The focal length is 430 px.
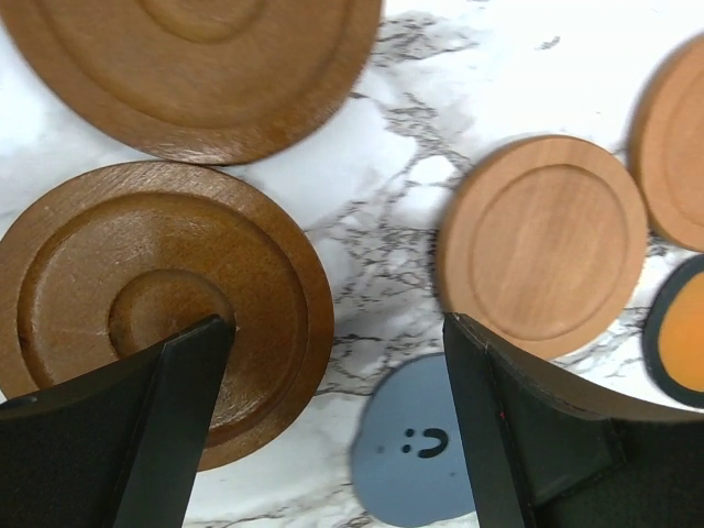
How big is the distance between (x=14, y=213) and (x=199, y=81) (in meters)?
0.073

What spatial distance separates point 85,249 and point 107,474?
8.2 centimetres

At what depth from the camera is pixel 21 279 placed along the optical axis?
0.130 meters

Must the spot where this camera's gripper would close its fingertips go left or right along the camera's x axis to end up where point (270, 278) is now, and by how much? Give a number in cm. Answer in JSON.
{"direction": "left", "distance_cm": 2.2}

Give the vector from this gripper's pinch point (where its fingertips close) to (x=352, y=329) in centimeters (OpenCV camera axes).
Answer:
(0.6, 0.5, 1.7)

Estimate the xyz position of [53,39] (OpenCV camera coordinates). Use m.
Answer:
(-0.084, -0.064, 0.118)

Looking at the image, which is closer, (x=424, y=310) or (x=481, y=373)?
(x=481, y=373)

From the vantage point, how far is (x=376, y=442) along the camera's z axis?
0.179 meters

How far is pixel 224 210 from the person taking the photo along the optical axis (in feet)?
0.458

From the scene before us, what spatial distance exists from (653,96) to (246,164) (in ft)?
0.514

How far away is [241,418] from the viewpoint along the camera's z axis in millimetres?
159

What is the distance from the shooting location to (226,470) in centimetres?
17.0

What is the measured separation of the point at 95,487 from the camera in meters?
0.073

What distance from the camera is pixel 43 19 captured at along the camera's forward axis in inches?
4.60

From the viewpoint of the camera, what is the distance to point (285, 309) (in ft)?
0.499

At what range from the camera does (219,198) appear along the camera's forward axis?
0.449ft

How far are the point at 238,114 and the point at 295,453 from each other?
130 mm

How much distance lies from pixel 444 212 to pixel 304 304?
0.062 metres

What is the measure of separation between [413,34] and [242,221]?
86mm

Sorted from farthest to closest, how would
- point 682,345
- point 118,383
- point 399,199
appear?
point 682,345
point 399,199
point 118,383

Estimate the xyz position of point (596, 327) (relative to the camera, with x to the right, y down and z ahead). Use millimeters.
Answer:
(102, 24, 181)

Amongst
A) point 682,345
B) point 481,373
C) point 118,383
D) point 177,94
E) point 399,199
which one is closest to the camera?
point 118,383

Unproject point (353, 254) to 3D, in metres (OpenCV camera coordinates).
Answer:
(-0.001, -0.006, 0.160)

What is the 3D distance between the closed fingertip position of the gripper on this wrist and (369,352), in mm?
28

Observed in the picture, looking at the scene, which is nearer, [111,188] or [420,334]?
[111,188]

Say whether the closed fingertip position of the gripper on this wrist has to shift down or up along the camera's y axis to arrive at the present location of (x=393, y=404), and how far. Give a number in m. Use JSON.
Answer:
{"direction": "down", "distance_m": 0.037}

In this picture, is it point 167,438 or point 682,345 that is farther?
point 682,345
